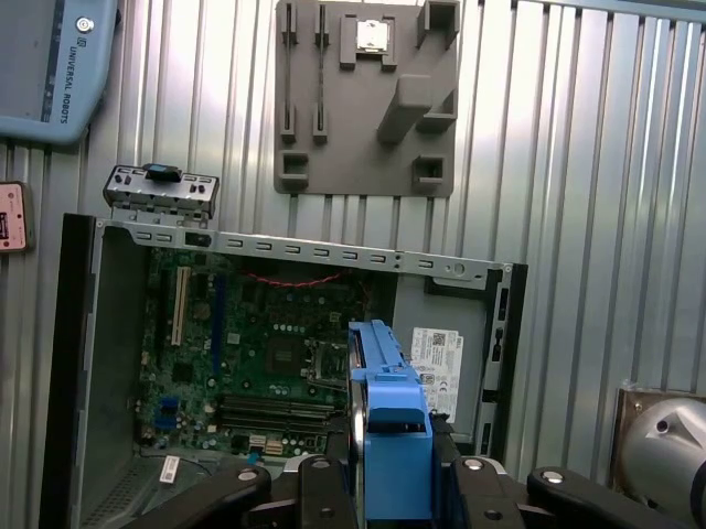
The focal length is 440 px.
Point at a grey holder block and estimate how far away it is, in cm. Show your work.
Location: (410, 104)
Edge pixels: (389, 103), (421, 115)
Span in pixels = sqrt((421 - 389)^2 + (115 - 103)^2) = 34 px
Real span ≈ 3.0 cm
Depth = focal length * real span / span in pixels = 440 * 3.0 / 34 = 38.8 cm
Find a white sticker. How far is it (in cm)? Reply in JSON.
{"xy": [437, 349], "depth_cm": 35.7}
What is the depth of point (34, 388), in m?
0.494
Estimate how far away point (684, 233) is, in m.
0.532
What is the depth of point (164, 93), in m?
0.488
